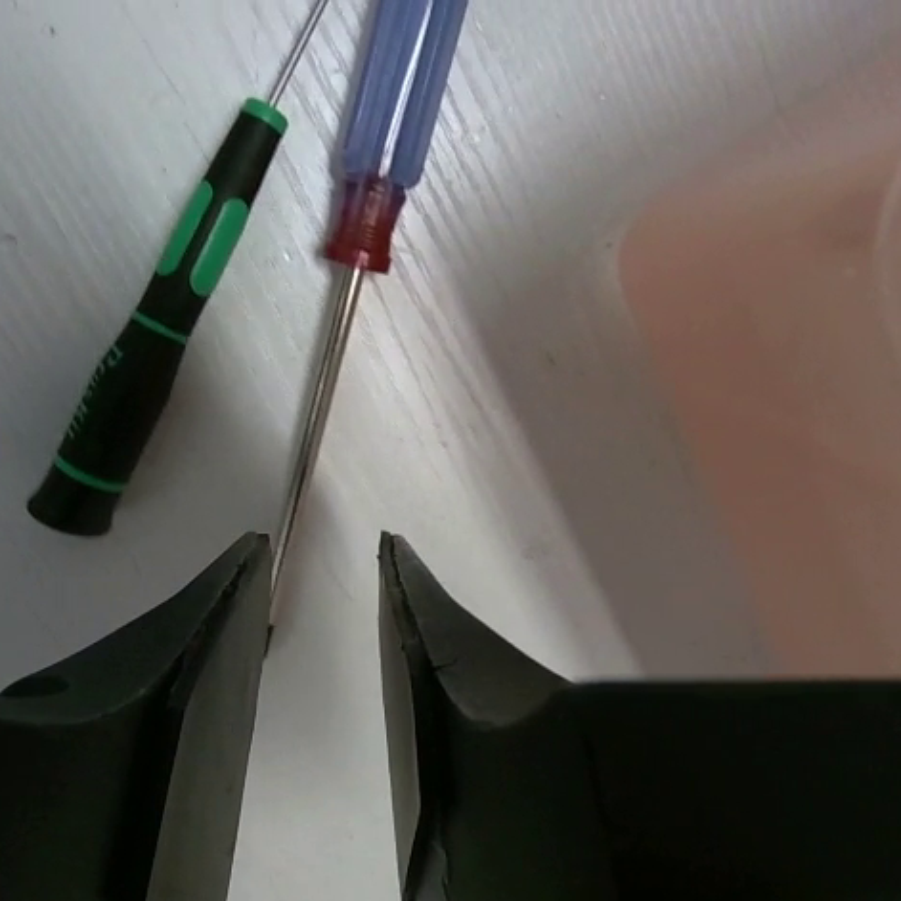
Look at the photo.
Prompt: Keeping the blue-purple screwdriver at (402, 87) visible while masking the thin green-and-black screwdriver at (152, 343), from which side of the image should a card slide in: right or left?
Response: left

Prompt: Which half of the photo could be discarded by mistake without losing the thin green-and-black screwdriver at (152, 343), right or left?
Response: right

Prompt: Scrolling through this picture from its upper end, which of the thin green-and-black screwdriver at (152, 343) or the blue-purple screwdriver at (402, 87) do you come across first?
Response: the blue-purple screwdriver

